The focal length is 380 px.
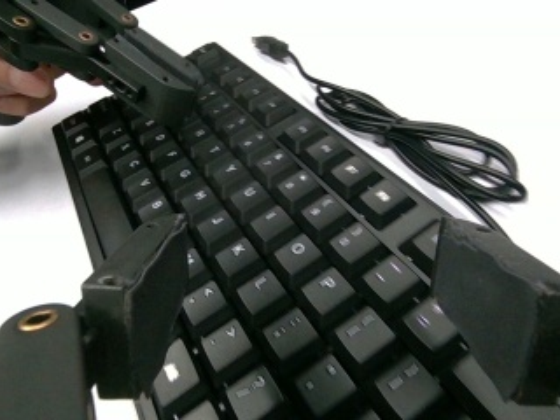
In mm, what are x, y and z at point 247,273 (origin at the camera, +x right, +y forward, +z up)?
(-12, 144, -24)

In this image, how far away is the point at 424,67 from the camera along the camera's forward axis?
0.237 metres

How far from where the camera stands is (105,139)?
221 mm

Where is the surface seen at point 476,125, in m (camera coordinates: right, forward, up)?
(0.102, 0.198, 0.044)

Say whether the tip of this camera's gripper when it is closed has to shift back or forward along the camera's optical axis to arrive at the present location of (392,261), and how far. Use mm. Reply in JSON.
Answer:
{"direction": "forward", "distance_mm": 19}

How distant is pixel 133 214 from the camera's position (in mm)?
182

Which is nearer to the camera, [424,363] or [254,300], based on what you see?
[424,363]

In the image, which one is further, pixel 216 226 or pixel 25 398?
pixel 216 226

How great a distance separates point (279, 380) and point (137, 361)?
0.227 feet

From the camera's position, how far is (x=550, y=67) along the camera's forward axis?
0.216 meters

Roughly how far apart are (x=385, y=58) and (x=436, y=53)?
31 mm

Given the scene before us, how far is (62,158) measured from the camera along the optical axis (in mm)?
224

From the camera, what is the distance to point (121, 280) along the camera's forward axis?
6.1 centimetres

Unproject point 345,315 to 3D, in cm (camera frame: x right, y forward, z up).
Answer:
(2.2, 12.6, -3.5)

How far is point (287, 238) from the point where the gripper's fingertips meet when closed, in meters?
0.039

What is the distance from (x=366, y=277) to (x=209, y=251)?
6.3 cm

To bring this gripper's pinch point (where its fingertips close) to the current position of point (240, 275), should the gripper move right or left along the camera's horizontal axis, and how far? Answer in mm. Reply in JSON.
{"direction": "left", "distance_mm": 21}

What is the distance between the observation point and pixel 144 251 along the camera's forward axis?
0.071 meters

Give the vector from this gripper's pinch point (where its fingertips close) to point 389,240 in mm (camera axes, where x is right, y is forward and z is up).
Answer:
(34, 29, -5)

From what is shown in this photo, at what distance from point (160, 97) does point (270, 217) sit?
0.242 ft

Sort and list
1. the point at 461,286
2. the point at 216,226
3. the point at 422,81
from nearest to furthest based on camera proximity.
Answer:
the point at 461,286 → the point at 216,226 → the point at 422,81

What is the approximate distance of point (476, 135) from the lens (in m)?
0.175

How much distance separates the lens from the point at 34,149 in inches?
10.25

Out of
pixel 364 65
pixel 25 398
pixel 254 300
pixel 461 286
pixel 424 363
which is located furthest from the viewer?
pixel 364 65

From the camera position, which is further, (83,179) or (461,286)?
(83,179)

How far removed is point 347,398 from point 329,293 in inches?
1.30
